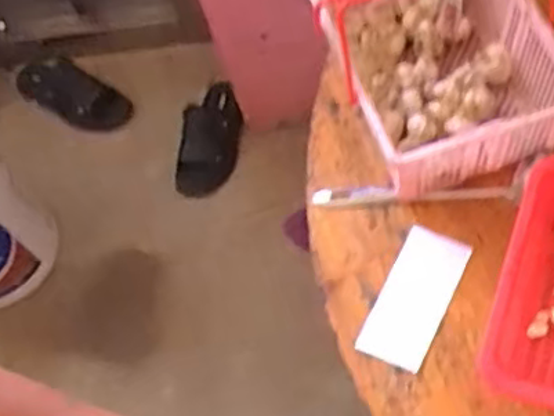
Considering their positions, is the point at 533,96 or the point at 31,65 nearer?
the point at 533,96

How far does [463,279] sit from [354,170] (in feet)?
0.56

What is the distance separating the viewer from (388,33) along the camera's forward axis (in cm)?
92.5

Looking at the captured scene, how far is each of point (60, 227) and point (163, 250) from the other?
0.24 meters

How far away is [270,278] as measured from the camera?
1513 millimetres

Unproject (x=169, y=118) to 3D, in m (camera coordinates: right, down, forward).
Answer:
(-0.214, -0.178, 1.721)

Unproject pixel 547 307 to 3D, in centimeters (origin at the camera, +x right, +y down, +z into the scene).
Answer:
(27.7, 10.0, 76.1)

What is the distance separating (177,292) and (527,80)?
3.021 ft

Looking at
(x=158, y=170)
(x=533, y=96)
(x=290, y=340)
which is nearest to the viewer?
(x=533, y=96)

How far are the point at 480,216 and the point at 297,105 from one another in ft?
3.02

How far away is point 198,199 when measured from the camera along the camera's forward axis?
1641mm

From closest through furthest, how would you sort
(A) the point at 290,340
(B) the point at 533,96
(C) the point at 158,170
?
(B) the point at 533,96, (A) the point at 290,340, (C) the point at 158,170

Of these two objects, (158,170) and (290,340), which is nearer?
(290,340)

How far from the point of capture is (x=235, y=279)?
5.067 ft

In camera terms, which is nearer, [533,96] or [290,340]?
[533,96]

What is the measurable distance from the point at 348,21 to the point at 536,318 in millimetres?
411

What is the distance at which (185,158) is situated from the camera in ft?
5.46

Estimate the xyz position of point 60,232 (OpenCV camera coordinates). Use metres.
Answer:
(-0.438, 0.060, 1.715)

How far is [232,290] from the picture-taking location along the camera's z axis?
153.9 centimetres

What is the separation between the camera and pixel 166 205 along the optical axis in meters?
1.67

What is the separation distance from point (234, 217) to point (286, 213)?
0.384ft

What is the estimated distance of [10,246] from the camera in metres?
1.45

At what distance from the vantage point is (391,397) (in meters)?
0.75
